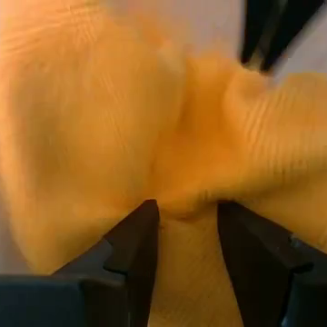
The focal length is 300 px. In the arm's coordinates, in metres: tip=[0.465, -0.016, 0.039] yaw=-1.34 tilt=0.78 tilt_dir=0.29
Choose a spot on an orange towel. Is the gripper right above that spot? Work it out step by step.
Orange towel: at (183, 185)
Spot straight below the gripper: (186, 217)
Error right in the picture: about -0.001 m
Error up in the picture: about 0.010 m
Picture right, in the arm's axes = (cos(yaw), sin(yaw)) = (cos(-1.34), sin(-1.34)) = (0.229, -0.973)
Picture up, in the arm's axes = (-sin(yaw), cos(yaw)) = (0.973, 0.229)
Move = error right * picture right + error up * picture up = -0.001 * (0.229, -0.973) + 0.010 * (0.973, 0.229) = (0.010, 0.003) m
Goal = tip + move = (0.465, -0.016) + (0.010, 0.003) = (0.475, -0.013) m
Length of the move = sqrt(0.010^2 + 0.003^2) = 0.010 m
Lined up (within 0.02 m)? 0.010 < 0.02, so yes
